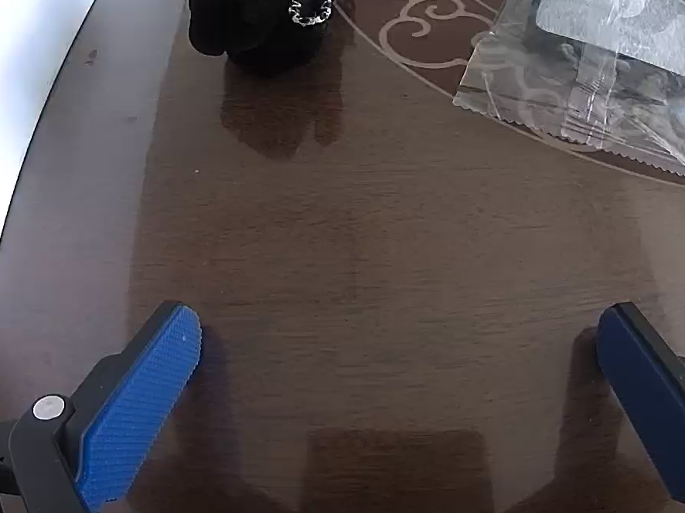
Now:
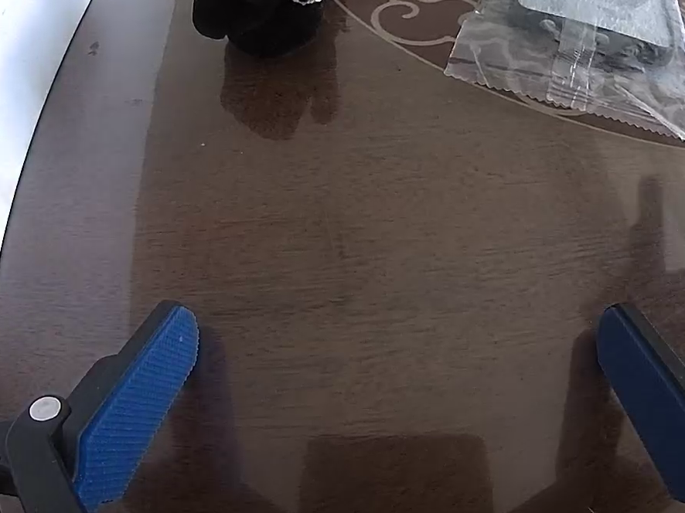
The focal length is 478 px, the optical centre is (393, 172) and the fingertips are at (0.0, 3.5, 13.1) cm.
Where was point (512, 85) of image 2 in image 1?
[524, 117]
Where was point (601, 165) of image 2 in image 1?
[614, 208]
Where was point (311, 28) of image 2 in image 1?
[315, 45]
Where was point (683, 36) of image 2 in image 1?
out of view
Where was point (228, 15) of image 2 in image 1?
[225, 34]
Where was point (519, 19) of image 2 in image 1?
[536, 43]
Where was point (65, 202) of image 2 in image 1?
[61, 214]
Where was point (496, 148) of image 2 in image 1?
[503, 188]
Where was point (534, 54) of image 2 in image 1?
[550, 81]
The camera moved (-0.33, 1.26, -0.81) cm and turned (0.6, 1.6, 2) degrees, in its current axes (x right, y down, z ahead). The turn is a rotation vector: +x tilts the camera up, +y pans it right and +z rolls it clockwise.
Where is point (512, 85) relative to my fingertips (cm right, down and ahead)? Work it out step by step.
In image 1: (524, 117)
Lens distortion: small
With the camera's turn undone = (524, 117) rotated by (-0.6, -1.6, -2) degrees = (508, 118)
Parallax in y = 118 - 85 = 33 px
Pixels from centre = 118 - 172 = -54 px
Depth = (focal length × move down - pixels from centre × move ahead) / parallax = (478 × 1.26 - (-54) × (-0.81)) / 33 = (602.28 - 43.74) / 33 = 558.54 / 33 = 16.9 cm
Right of the camera ≈ 4.4 cm
Down from the camera ≈ -3.2 cm
Offset = (right, down, depth) - fingertips = (4.4, -3.2, 16.9) - (0.0, 3.5, 13.1) = (4.4, -6.7, 3.8) cm
Between the fingers? no
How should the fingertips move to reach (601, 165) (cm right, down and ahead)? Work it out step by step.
In image 1: (614, 208)
Lens distortion: large, but it has little effect on this depth
With the camera's turn undone = (614, 208) rotated by (-0.6, -1.6, -2) degrees = (599, 205)
Parallax in y = 205 - 165 = 40 px
Pixels from centre = 205 - 172 = 33 px
Depth = (focal length × move down - pixels from centre × move ahead) / parallax = (478 × 1.26 - 33 × (-0.81)) / 40 = (602.28 - (-26.73)) / 40 = 629.01 / 40 = 15.7 cm
Right of the camera ≈ 7.3 cm
Down from the camera ≈ -0.2 cm
Offset = (right, down, depth) - fingertips = (7.3, -0.2, 15.7) - (0.0, 3.5, 13.1) = (7.3, -3.7, 2.6) cm
Between the fingers? no
